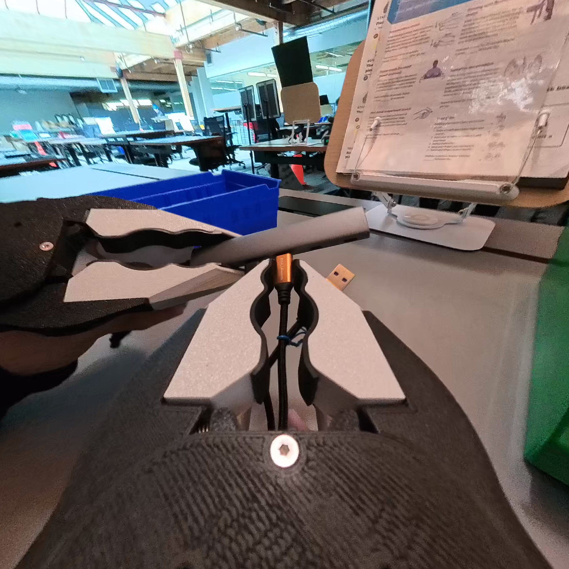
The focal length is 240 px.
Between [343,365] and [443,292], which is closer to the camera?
[343,365]

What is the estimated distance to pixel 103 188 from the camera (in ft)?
2.812

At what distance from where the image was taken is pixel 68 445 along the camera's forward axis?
17.6cm

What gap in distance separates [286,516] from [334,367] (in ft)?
0.120

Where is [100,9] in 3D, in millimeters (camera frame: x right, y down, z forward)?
(-3540, -5277, 4588)

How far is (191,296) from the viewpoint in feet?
0.500

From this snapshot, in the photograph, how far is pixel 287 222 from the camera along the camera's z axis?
1.730 ft

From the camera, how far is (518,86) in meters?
0.290

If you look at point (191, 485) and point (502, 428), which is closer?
point (191, 485)

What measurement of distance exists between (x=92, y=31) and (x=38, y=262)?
24.852ft

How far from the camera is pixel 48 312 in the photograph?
122mm

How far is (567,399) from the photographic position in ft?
0.385

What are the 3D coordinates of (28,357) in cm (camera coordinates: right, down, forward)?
(-16.2, 4.6, 15.1)

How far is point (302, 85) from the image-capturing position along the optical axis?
1.658 m

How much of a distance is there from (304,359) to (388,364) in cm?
2.6

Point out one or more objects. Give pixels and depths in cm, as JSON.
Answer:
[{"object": "hub", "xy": [292, 240], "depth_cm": 15.0}, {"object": "grey table", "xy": [431, 308], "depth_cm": 27.6}, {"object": "blue bin", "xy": [221, 200], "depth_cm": 35.6}, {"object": "gold USB plug", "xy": [340, 277], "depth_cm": 15.0}]

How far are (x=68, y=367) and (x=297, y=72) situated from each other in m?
2.102

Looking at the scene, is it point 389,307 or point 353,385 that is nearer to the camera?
point 353,385
